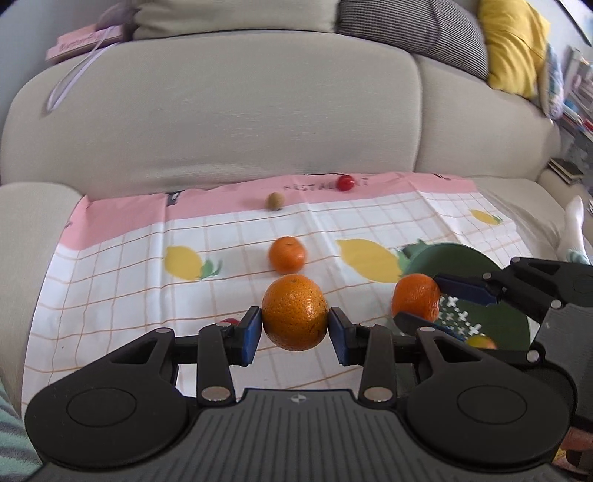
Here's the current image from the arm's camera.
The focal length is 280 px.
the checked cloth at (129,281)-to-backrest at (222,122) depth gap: 0.130 m
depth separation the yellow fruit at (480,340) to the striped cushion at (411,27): 0.188 m
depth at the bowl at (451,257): 0.304 m
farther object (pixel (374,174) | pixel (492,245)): Pixel (374,174)
